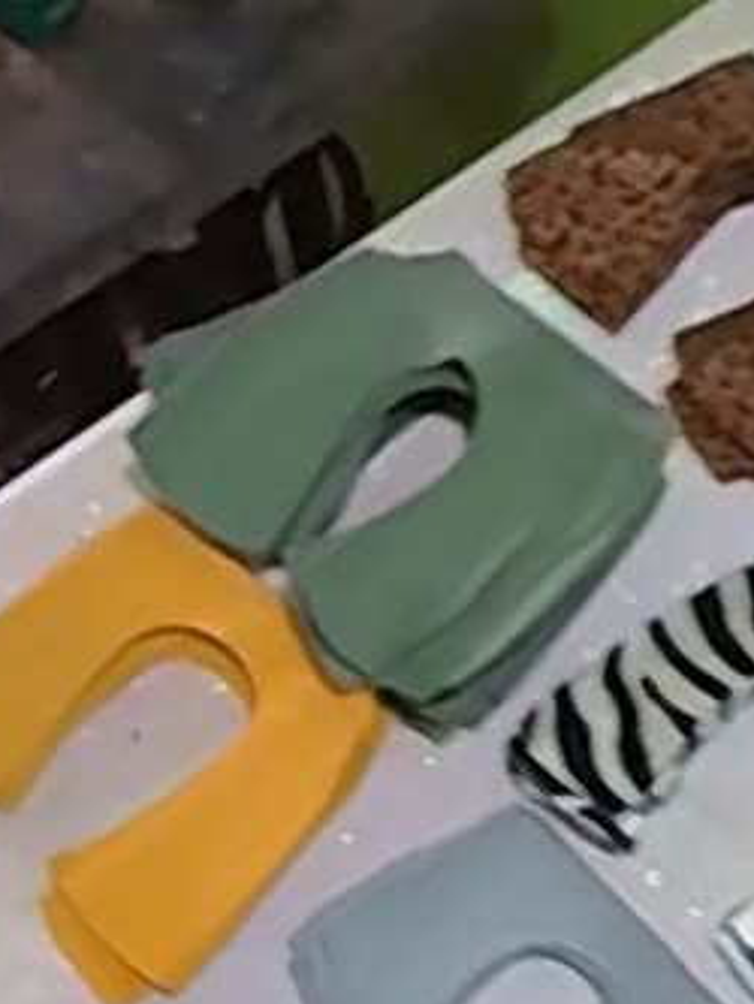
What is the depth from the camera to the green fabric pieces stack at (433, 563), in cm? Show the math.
Edges: (150, 346), (540, 657)
Actual span parallel to the image plane ~ 18.1 cm
Span in pixels = sqrt((540 - 150)**2 + (657 - 346)**2) = 499 px
Focal length ~ 1890 px
Depth = focal length * actual span / span in pixels = 1890 * 18.1 / 499 = 68.6 cm
